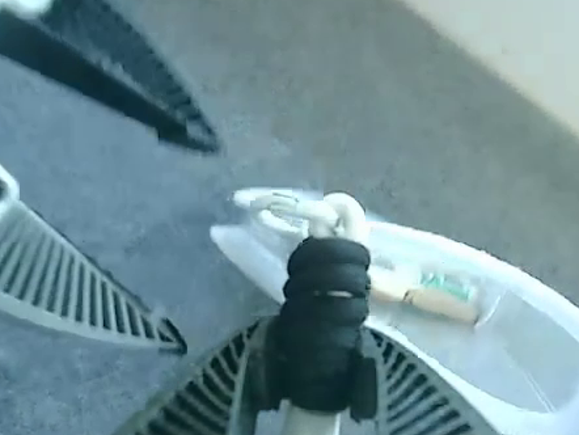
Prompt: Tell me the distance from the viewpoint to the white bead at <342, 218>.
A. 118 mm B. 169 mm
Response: A

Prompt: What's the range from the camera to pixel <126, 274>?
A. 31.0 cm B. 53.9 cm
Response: A

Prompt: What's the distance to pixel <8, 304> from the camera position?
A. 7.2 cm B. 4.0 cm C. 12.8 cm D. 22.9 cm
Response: C

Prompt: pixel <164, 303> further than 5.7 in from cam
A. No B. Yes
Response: B

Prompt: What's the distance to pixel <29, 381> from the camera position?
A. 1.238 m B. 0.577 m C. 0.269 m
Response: C

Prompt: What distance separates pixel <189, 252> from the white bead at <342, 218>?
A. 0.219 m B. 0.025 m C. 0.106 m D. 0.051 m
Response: A

